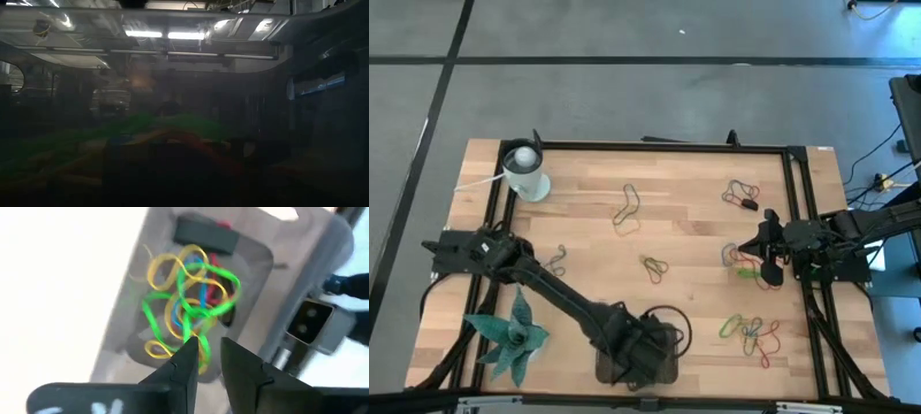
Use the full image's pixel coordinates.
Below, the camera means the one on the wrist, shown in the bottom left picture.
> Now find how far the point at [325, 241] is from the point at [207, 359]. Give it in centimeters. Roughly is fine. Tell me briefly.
Somewhere around 18cm.
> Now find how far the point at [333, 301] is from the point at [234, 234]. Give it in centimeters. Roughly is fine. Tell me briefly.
Somewhere around 15cm.
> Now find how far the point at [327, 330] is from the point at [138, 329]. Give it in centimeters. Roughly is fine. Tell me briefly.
Somewhere around 18cm.
